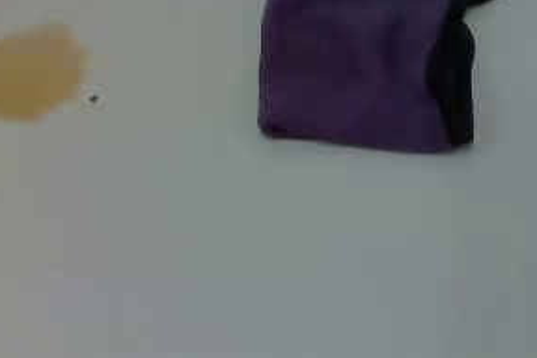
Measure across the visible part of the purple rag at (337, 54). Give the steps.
Real size ≈ 11.3 cm
Endpoints: (262, 52), (473, 59)
Size in the image = √((473 − 262)² + (59 − 52)²) = 211 px
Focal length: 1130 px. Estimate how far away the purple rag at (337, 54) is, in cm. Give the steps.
Distance = focal length × real size ÷ size in the image = 1130 × 11.3 ÷ 211 = 60.5 cm
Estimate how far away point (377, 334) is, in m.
0.531
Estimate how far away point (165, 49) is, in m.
0.615
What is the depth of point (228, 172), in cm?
57.5
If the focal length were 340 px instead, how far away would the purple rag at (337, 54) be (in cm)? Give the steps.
Distance = focal length × real size ÷ size in the image = 340 × 11.3 ÷ 211 = 18.2 cm
